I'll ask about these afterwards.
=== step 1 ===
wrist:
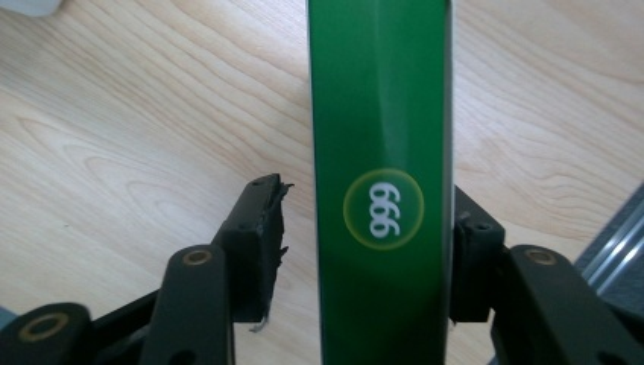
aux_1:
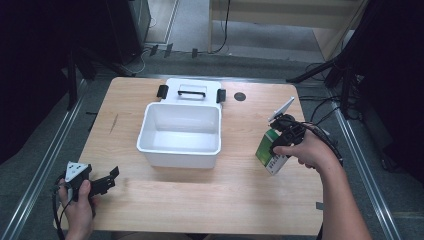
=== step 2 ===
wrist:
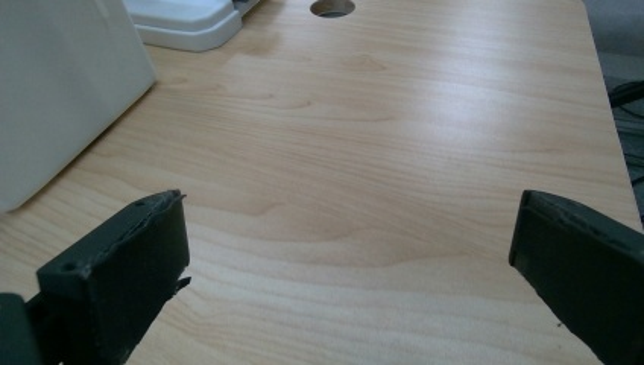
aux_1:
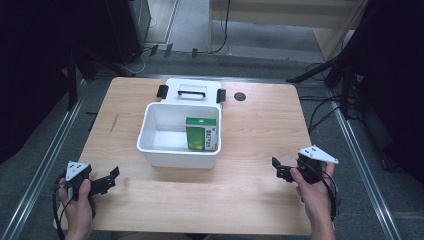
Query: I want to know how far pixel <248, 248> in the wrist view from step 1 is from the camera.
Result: Approx. 75 millimetres
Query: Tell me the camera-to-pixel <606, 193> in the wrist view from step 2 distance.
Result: Approx. 193 millimetres
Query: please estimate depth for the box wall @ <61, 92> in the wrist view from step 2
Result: Approx. 210 millimetres
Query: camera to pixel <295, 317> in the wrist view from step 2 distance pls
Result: Approx. 160 millimetres
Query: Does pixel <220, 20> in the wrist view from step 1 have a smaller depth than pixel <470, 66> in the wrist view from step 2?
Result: Yes
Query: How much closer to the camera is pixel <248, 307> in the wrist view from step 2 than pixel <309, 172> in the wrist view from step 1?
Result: 44 millimetres
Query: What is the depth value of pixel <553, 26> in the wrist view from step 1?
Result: Approx. 190 millimetres
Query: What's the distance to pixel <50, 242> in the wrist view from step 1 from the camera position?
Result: Approx. 218 millimetres
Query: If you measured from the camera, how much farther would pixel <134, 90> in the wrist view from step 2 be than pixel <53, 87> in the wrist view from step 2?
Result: Approx. 58 millimetres
